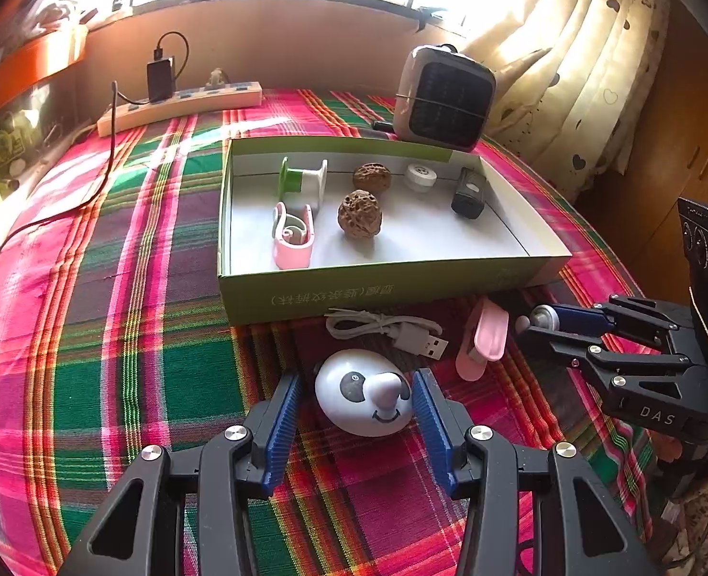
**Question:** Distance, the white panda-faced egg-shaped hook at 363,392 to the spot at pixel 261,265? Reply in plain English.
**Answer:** A straight line from the white panda-faced egg-shaped hook at 363,392 to the spot at pixel 261,265 would be 9.2cm long.

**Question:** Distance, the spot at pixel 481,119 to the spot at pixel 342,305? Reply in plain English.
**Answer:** A straight line from the spot at pixel 481,119 to the spot at pixel 342,305 would be 31.1cm long.

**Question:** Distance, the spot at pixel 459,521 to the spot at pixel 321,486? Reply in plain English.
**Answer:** A straight line from the spot at pixel 459,521 to the spot at pixel 321,486 would be 6.5cm long.

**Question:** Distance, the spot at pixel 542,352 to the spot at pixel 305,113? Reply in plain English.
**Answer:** A straight line from the spot at pixel 542,352 to the spot at pixel 305,113 would be 39.0cm long.

